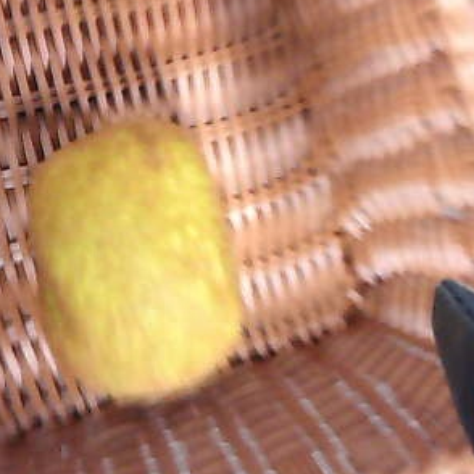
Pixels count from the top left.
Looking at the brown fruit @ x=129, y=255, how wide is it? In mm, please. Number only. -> 49
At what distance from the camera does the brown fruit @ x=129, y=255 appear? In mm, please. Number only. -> 173
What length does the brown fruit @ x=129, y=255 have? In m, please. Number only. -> 0.069
